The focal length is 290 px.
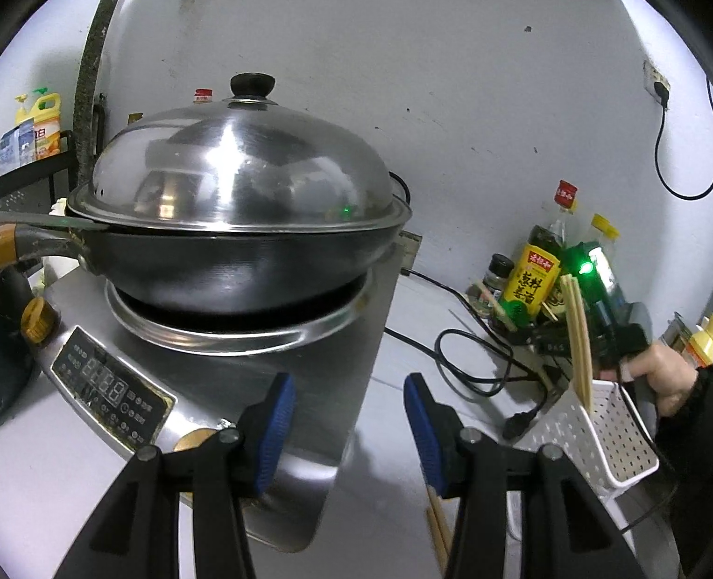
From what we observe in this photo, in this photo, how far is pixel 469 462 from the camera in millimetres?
65

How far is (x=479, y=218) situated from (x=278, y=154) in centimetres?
40.6

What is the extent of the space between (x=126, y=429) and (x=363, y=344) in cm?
18.1

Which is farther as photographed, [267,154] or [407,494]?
[407,494]

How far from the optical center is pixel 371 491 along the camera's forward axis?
0.186 meters

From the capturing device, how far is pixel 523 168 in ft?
1.324

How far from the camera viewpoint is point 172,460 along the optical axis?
0.062 m

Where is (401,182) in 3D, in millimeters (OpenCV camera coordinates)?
(77, -181, 459)

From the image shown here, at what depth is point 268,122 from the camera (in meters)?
0.165

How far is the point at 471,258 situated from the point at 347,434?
438 mm

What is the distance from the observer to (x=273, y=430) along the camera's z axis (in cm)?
8.5

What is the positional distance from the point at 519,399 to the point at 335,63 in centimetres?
58.4

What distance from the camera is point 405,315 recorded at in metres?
0.411

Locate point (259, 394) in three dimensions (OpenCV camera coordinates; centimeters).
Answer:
(-5.8, 6.3, 15.8)

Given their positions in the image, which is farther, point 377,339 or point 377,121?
point 377,121

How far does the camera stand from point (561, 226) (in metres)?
0.335

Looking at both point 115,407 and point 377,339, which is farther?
point 377,339

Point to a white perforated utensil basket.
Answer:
(617, 436)
